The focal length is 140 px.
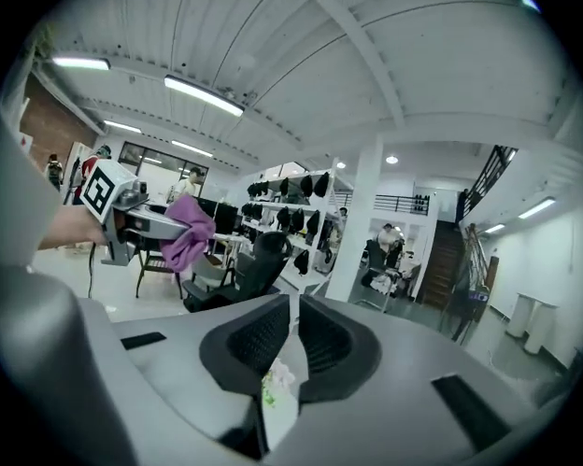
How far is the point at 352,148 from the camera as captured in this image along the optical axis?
1.922 m

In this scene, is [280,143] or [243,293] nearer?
[243,293]

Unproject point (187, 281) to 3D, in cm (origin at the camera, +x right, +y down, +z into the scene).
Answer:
(-68.4, 32.5, 79.5)

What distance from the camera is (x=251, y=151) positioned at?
3.768 meters

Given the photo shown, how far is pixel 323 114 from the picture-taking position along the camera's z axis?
5.637 ft

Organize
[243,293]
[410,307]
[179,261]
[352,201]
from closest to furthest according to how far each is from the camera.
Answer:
[179,261], [243,293], [352,201], [410,307]

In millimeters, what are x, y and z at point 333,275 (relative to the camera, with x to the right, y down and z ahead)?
(517, 541, 1698)

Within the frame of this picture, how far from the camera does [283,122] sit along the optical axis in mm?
2159

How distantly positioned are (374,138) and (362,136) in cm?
22.4

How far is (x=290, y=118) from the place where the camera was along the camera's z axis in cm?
199.2

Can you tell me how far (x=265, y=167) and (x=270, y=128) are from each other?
74.48 inches

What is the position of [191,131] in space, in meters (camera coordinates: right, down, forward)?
(-2.752, -2.750, 2.881)

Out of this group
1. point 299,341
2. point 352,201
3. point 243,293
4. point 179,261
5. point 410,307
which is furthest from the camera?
point 410,307

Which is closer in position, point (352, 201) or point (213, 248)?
point (352, 201)

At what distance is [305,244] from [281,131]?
88.01 inches

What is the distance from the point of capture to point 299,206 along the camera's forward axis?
1.659 meters

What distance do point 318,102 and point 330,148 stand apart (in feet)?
2.582

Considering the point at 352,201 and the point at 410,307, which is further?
the point at 410,307

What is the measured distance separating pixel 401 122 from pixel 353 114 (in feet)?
2.226

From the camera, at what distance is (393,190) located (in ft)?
17.707

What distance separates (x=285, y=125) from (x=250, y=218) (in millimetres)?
1912

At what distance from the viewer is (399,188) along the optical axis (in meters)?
5.225

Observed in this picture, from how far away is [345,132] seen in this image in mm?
1907
